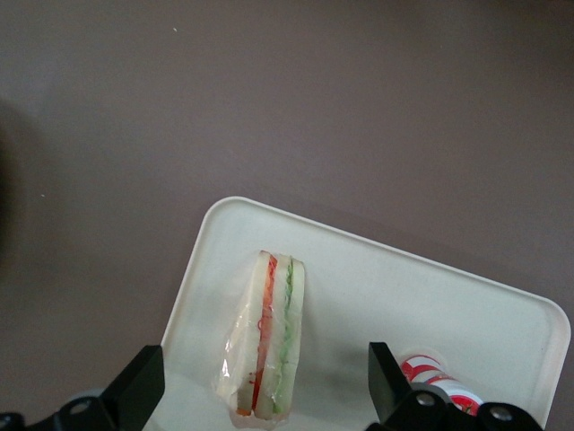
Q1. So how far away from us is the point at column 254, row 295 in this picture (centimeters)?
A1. Around 30.7 centimeters

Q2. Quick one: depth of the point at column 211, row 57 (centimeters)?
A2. Around 36.5 centimeters

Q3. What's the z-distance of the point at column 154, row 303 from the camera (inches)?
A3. Around 13.9 inches

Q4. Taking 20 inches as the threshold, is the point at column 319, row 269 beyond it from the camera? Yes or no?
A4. No

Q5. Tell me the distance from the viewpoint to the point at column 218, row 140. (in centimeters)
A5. Around 36.1 centimeters

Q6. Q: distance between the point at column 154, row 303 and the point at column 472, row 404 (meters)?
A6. Around 0.296 meters

